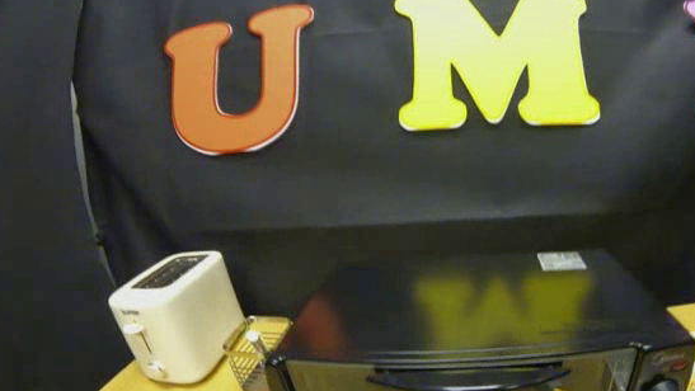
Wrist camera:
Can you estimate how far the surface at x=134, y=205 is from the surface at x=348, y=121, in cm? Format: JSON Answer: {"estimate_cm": 51.0}
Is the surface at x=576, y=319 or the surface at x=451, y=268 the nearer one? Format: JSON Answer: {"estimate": "surface at x=576, y=319"}
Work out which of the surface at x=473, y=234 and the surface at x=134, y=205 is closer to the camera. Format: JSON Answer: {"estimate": "surface at x=473, y=234"}
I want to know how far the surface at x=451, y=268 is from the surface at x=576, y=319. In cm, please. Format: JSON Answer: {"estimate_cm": 16.0}
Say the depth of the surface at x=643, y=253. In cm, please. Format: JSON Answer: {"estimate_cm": 55.9}
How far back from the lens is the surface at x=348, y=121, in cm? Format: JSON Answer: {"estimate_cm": 66.0}
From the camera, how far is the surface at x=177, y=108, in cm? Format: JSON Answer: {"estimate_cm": 73.0}
